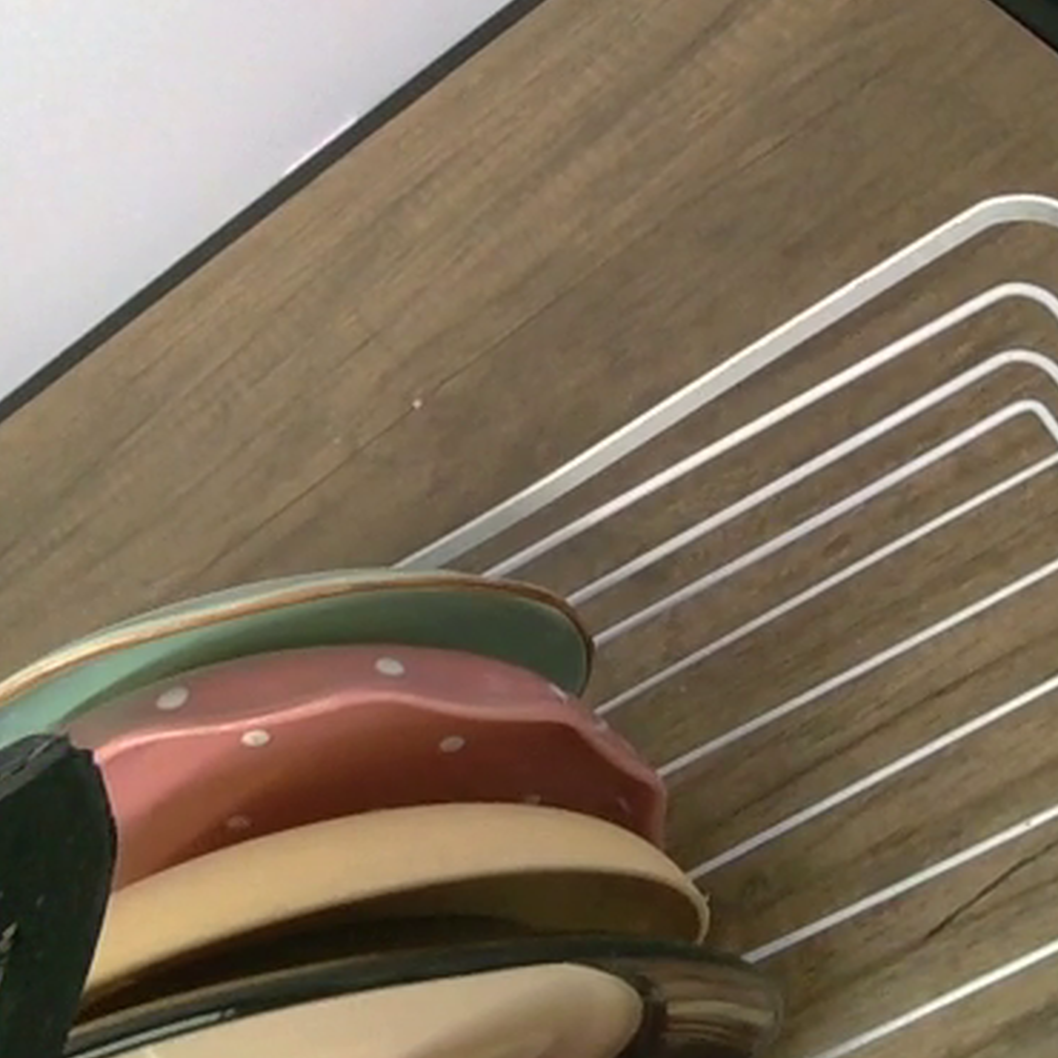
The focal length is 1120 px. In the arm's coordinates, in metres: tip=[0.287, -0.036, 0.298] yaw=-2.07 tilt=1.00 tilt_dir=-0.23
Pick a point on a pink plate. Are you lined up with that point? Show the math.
Pink plate: at (224, 753)
Going straight down, the gripper lands at: (997, 958)
Gap right in the picture ≈ -0.131 m
Gap up in the picture ≈ 0.032 m
Picture right, in the arm's axes = (cos(yaw), sin(yaw)) = (cos(-2.07), sin(-2.07)) = (-0.479, -0.878)
Picture up, in the arm's axes = (-sin(yaw), cos(yaw)) = (0.878, -0.479)
Move = gap right * picture right + gap up * picture up = -0.131 * (-0.479, -0.878) + 0.032 * (0.878, -0.479) = (0.091, 0.100) m
Goal = tip + move = (0.287, -0.036) + (0.091, 0.100) = (0.378, 0.064) m
Distance to move = sqrt(0.091^2 + 0.100^2) = 0.135 m
Lined up (within 0.02 m)? 0.135 >= 0.02, so no
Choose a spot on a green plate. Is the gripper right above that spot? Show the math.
Green plate: at (504, 619)
Going straight down, the gripper lands at: (997, 958)
Gap right in the picture ≈ -0.098 m
Gap up in the picture ≈ 0.075 m
Picture right, in the arm's axes = (cos(yaw), sin(yaw)) = (cos(-2.07), sin(-2.07)) = (-0.479, -0.878)
Picture up, in the arm's axes = (-sin(yaw), cos(yaw)) = (0.878, -0.479)
Move = gap right * picture right + gap up * picture up = -0.098 * (-0.479, -0.878) + 0.075 * (0.878, -0.479) = (0.113, 0.050) m
Goal = tip + move = (0.287, -0.036) + (0.113, 0.050) = (0.400, 0.014) m
Distance to move = sqrt(0.113^2 + 0.050^2) = 0.124 m
Lined up (within 0.02 m)? 0.124 >= 0.02, so no
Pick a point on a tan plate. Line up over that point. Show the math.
Tan plate: at (516, 862)
Going straight down, the gripper lands at: (997, 958)
Gap right in the picture ≈ -0.077 m
Gap up in the picture ≈ 0.012 m
Picture right, in the arm's axes = (cos(yaw), sin(yaw)) = (cos(-2.07), sin(-2.07)) = (-0.479, -0.878)
Picture up, in the arm's axes = (-sin(yaw), cos(yaw)) = (0.878, -0.479)
Move = gap right * picture right + gap up * picture up = -0.077 * (-0.479, -0.878) + 0.012 * (0.878, -0.479) = (0.047, 0.062) m
Goal = tip + move = (0.287, -0.036) + (0.047, 0.062) = (0.334, 0.026) m
Distance to move = sqrt(0.047^2 + 0.062^2) = 0.078 m
Lined up already (within 0.02 m)? 0.078 >= 0.02, so no
